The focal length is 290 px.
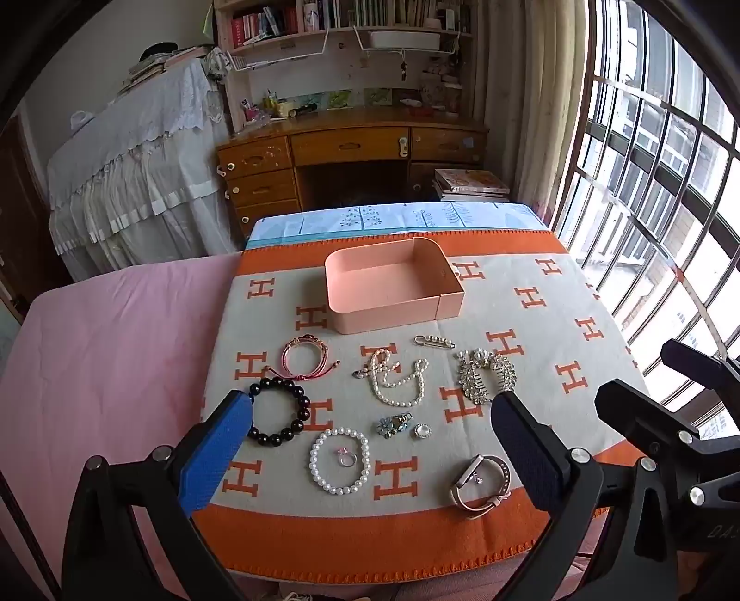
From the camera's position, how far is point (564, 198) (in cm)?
81.0

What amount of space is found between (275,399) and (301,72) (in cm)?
163.2

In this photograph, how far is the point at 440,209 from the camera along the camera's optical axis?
1.935ft

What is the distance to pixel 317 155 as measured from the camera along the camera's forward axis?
3.436ft

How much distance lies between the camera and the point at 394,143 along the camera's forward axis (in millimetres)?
1012

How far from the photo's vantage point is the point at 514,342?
1.176ft

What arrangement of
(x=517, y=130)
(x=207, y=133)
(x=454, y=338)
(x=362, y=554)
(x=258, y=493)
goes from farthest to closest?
(x=207, y=133) → (x=517, y=130) → (x=454, y=338) → (x=258, y=493) → (x=362, y=554)

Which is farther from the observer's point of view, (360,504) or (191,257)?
(191,257)

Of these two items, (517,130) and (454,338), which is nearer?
(454,338)

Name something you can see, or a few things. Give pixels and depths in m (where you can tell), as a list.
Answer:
- small ring (348, 459)
- orange-and-cream blanket (532, 305): 0.399 m

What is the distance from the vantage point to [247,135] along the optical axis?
3.249ft

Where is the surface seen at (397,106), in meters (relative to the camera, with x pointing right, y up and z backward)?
(0.154, 1.106, -1.226)

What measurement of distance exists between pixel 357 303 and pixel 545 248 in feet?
1.326

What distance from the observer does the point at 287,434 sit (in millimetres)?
289

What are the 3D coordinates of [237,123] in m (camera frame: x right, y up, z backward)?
(-0.667, 0.966, -1.095)

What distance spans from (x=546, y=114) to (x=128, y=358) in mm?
1317

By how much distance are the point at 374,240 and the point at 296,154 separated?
0.810 meters

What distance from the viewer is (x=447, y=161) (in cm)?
106.5
